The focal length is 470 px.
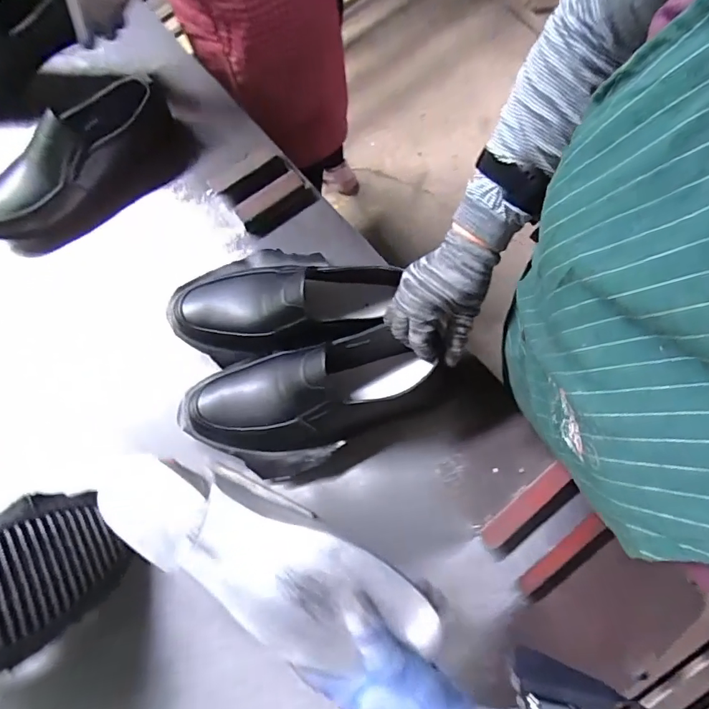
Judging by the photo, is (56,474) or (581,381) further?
(56,474)

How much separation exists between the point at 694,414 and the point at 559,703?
249 millimetres

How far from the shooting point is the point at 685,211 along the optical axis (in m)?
0.189

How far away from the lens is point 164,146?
700 millimetres

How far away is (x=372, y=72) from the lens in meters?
1.660

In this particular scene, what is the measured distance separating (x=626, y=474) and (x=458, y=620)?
1.185 feet

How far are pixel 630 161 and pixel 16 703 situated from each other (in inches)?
28.28

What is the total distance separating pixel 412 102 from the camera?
156.0 centimetres

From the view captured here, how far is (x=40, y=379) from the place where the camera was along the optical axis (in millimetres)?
629

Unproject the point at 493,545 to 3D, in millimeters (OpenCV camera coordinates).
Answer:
(151, 208, 510)

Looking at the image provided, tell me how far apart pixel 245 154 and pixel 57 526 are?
1.659 ft

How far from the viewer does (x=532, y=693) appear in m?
0.333

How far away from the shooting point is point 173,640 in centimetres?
51.8

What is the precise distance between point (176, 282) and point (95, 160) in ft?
0.636

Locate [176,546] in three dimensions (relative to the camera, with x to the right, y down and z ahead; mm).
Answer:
(-144, 155, 378)

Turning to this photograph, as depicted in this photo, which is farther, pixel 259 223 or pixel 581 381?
pixel 259 223

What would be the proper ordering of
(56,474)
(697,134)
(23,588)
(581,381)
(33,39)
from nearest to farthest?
(697,134)
(581,381)
(23,588)
(56,474)
(33,39)

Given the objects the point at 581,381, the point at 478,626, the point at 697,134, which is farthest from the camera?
the point at 478,626

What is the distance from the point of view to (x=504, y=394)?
574 mm

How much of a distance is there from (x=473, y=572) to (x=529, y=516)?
0.090 meters

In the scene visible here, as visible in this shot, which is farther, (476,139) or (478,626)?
(476,139)

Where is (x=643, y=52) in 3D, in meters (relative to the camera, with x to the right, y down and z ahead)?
(0.127, -0.133, 0.206)

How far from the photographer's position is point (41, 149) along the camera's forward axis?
59.1 cm
